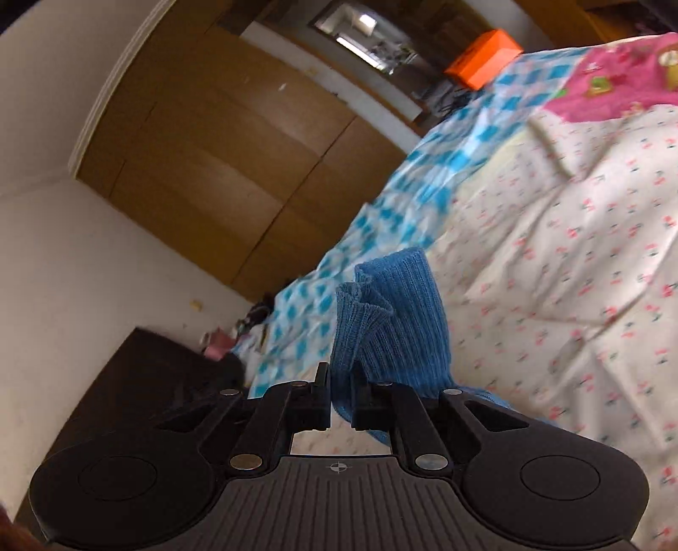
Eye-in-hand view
the spot at pixel [583, 206] depth value (cm)	27
distance from the spot at pixel [344, 131] to the spot at pixel [240, 188] (cm)	85
the bed at [572, 254] z distance from camera (cm)	27
larger camera distance the spot at pixel [240, 188] or the spot at pixel [466, 262]	spot at pixel [240, 188]
